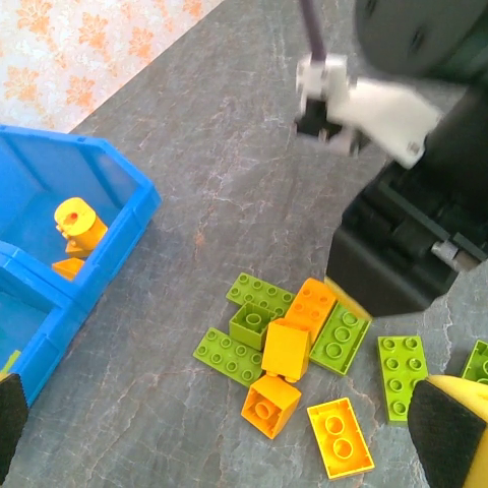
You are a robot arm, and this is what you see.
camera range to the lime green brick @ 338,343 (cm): 33.6
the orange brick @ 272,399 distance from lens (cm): 30.3
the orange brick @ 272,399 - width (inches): 1.5
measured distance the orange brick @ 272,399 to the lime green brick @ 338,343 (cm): 7.6
